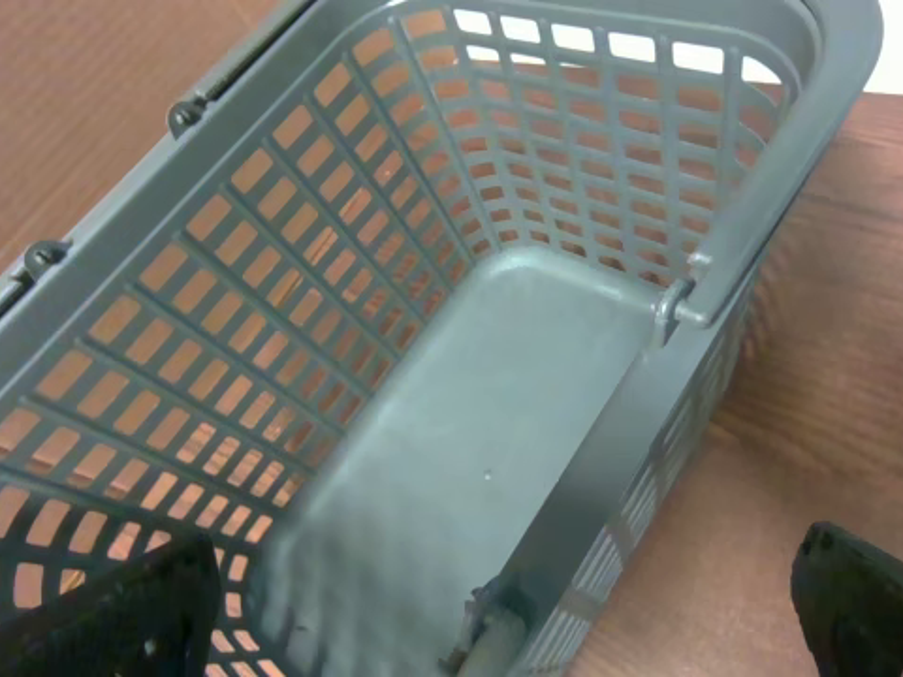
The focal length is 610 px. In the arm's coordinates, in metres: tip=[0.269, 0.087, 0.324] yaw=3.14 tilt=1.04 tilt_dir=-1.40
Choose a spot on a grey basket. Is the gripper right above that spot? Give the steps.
Grey basket: at (358, 356)
Where the gripper would land: (571, 612)
Error right in the picture ≈ -0.190 m
Error up in the picture ≈ 0.212 m
Picture right, in the arm's axes = (cos(yaw), sin(yaw)) = (cos(3.14), sin(3.14)) = (-1.000, 0.002)
Picture up, in the arm's axes = (-sin(yaw), cos(yaw)) = (-0.002, -1.000)
Move = error right × picture right + error up × picture up = -0.190 × (-1.000, 0.002) + 0.212 × (-0.002, -1.000) = (0.190, -0.212) m
Target = tip + move = (0.269, 0.087) + (0.190, -0.212) = (0.459, -0.125) m
Length of the move = √(0.190² + (-0.212)²) = 0.285 m
Lined up (within 0.02 m)? 0.285 ≥ 0.02, so no
